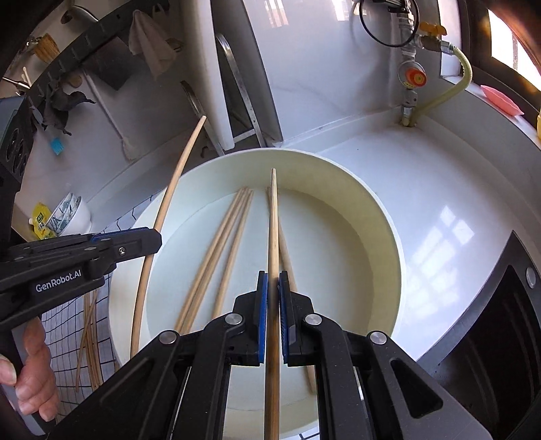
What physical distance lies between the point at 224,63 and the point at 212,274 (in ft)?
0.90

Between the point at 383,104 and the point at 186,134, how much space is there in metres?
0.46

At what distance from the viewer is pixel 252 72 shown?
0.737 ft

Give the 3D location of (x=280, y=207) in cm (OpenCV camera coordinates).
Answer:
(1.0, -2.8, 24.9)

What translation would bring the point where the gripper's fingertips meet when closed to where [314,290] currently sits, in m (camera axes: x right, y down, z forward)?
(0.039, 0.019, 0.057)

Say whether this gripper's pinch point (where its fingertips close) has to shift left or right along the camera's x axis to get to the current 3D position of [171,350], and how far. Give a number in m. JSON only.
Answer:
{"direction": "left", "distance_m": 0.037}

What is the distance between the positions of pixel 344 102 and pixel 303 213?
0.22 m

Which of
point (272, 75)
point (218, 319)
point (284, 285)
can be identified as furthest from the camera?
point (272, 75)

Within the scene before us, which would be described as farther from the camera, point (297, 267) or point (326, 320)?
point (297, 267)

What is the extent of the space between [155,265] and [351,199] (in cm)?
25.4

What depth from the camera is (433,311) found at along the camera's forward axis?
160 millimetres

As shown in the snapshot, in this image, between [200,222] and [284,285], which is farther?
[200,222]

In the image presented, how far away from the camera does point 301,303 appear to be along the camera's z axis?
93 millimetres

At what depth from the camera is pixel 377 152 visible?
30.5cm

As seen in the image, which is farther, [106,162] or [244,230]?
[106,162]

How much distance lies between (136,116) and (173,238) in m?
0.35

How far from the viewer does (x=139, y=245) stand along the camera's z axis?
122 mm

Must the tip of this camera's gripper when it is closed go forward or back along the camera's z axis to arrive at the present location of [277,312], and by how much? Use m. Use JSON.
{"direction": "back", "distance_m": 0.026}

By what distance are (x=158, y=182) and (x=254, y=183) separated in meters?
0.28

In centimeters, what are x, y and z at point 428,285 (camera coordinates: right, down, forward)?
(17.4, 6.0, 17.7)

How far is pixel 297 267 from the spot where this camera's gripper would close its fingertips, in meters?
0.08

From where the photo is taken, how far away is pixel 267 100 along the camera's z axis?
9.96 inches

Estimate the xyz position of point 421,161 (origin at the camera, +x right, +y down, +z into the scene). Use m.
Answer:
(0.258, -0.119, 0.274)

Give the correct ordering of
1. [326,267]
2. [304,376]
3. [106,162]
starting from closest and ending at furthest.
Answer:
[304,376], [326,267], [106,162]

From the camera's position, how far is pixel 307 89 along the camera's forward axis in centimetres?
25.0

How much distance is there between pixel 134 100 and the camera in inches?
12.90

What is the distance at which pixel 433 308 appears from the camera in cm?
16.1
